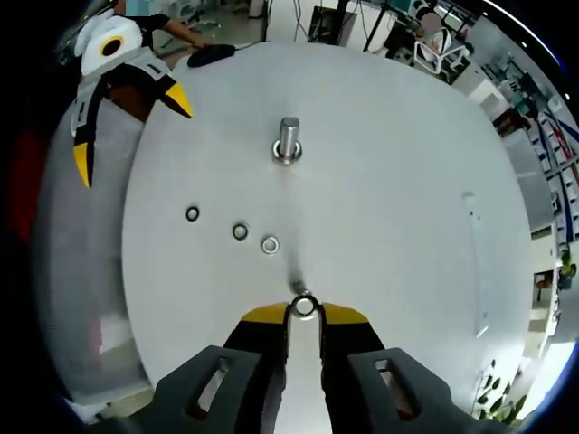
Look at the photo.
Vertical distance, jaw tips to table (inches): 2.7
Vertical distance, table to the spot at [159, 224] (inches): 0.0
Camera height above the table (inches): 8.1
